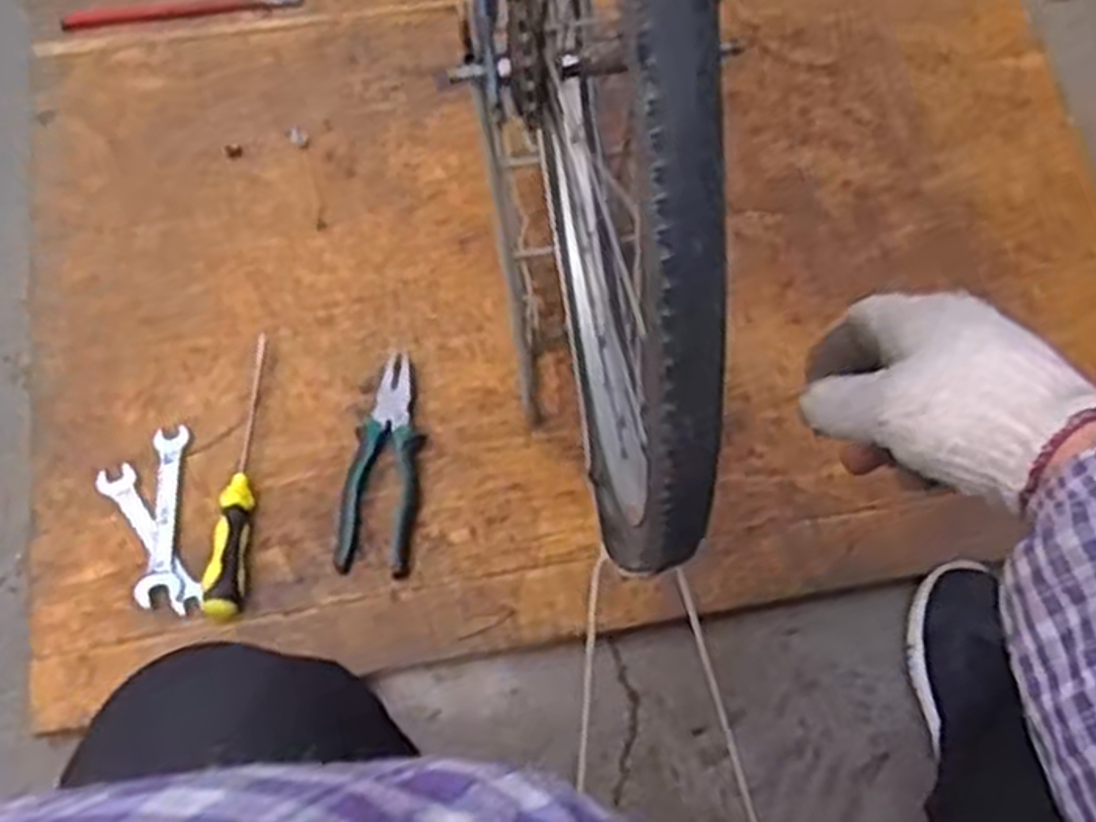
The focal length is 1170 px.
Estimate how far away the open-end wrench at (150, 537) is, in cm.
94.3
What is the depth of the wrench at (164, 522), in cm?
94.9
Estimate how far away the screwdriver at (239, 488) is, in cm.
95.8
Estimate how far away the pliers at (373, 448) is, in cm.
96.8
